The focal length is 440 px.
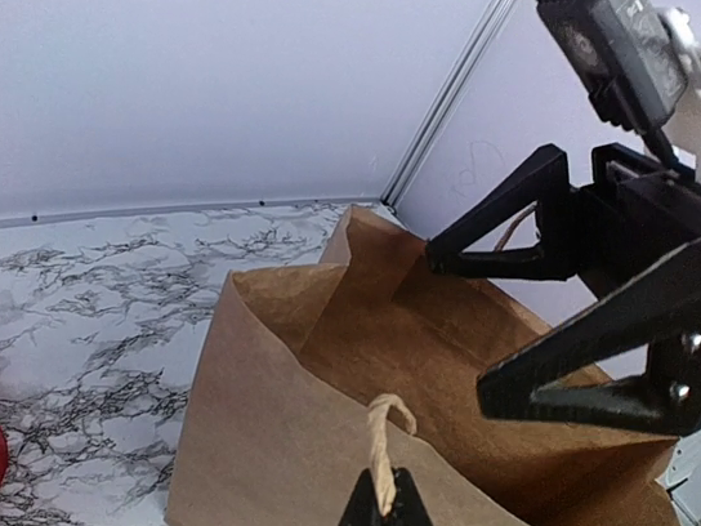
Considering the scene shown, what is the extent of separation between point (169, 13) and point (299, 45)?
21.8 cm

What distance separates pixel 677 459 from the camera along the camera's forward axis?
15.07 inches

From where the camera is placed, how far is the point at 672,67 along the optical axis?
0.094 m

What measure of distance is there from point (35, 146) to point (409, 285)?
538 mm

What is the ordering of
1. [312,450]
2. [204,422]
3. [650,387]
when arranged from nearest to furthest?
1. [650,387]
2. [312,450]
3. [204,422]

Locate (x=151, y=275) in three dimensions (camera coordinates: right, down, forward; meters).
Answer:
(-0.268, 0.017, 0.546)

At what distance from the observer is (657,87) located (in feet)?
0.315

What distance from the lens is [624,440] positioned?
0.218 metres

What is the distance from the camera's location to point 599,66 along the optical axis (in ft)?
0.349

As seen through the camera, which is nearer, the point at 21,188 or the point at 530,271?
the point at 530,271

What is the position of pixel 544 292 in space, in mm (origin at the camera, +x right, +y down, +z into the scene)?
(373, 57, 781)

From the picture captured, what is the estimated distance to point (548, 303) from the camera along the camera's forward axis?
77.8 centimetres

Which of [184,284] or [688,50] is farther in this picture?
[184,284]

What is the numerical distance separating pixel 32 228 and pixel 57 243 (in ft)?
0.160

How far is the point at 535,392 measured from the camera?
0.115 metres

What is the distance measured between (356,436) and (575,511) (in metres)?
0.185

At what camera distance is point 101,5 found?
0.409 m

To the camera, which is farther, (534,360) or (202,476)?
(202,476)

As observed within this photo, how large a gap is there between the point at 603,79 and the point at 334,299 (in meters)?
0.193

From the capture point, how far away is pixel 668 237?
11.5 cm

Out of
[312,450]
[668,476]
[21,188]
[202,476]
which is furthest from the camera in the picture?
[21,188]

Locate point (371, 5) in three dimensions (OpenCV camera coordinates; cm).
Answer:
(2.9, -42.4, 63.3)

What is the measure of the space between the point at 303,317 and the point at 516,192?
0.380 feet
